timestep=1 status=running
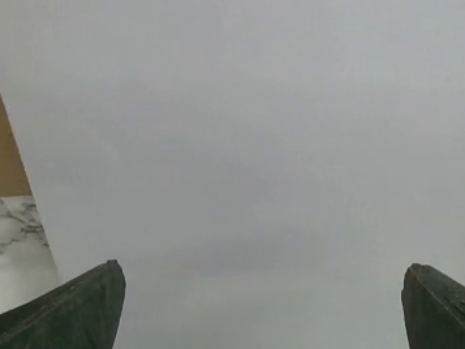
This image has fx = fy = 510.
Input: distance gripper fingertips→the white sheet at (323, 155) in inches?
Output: 3.8 inches
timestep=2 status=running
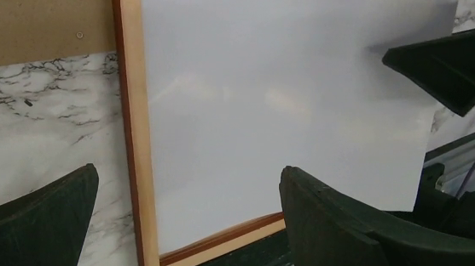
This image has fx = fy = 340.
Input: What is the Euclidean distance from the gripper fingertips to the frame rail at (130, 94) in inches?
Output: 4.5 inches
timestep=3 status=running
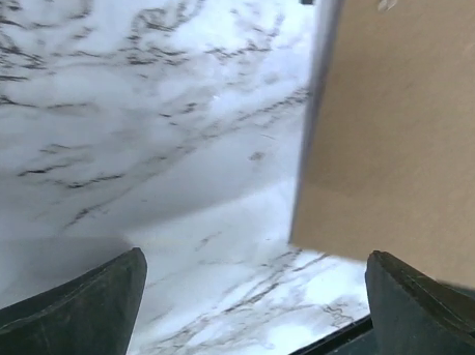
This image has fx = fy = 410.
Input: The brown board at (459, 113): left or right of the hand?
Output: Right
